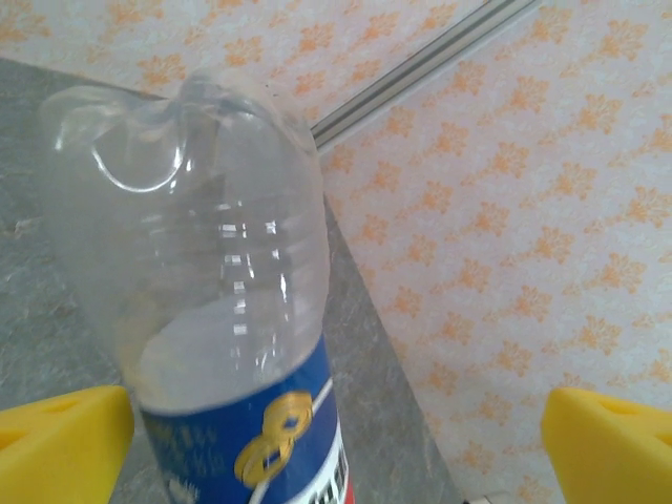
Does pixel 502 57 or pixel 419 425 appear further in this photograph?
pixel 419 425

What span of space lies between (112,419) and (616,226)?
0.642 m

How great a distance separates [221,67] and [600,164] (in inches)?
20.10

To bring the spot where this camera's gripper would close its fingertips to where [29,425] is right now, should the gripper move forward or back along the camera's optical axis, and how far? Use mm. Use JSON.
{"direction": "back", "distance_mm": 22}

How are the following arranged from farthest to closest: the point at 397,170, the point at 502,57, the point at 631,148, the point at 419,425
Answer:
the point at 397,170
the point at 419,425
the point at 502,57
the point at 631,148

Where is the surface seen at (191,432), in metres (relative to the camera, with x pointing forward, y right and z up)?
(0.082, -0.028, -0.036)

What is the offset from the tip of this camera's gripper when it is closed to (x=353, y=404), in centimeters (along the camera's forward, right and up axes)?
(44.1, 2.8, -16.2)

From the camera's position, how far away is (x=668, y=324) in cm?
53.7

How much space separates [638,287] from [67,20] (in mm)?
708

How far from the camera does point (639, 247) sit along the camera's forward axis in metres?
0.543

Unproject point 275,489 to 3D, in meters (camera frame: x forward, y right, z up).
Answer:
(0.086, -0.012, -0.050)

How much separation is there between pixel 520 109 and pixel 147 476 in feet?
2.068

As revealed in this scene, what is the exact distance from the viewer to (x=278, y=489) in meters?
0.086

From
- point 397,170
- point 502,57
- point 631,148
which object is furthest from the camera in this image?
point 397,170

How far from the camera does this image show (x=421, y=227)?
2.274 ft

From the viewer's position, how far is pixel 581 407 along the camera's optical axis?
0.081 m

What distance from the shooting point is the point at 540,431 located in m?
0.629

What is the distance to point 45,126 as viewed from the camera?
344 millimetres

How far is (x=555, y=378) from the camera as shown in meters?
0.612

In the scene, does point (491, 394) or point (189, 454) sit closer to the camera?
point (189, 454)

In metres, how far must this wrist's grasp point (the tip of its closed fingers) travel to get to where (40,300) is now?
0.287

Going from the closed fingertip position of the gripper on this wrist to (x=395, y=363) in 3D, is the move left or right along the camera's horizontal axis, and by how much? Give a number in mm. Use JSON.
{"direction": "right", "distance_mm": 103}

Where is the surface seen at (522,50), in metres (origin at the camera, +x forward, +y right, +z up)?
(0.589, 0.276, 0.291)

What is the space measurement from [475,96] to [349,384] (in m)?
0.465

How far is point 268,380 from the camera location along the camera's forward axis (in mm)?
85

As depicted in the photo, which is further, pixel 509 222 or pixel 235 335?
pixel 509 222

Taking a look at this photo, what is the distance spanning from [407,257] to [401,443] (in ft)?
0.961
